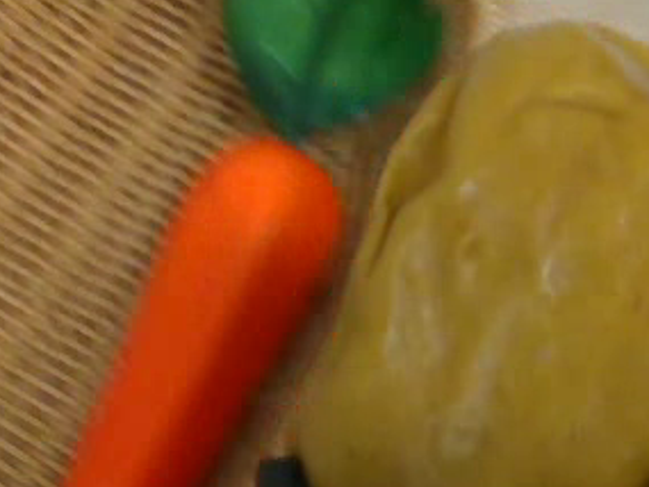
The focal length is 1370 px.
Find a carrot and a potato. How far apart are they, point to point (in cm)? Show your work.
Carrot: at (247, 256), depth ≈ 36.7 cm
Potato: at (520, 362), depth ≈ 16.6 cm
Difference in the image plane ≈ 4.6 cm
Depth difference = 36.7 - 16.6 = 20.1 cm
Total distance = √(difference in the image plane² + depth difference²) = √(4.6² + 20.1²) = 20.6 cm
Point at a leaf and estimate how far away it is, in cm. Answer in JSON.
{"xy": [333, 26], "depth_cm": 38.0}
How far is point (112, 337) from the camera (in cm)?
41.8
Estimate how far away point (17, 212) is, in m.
0.434
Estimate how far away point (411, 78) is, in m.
0.396
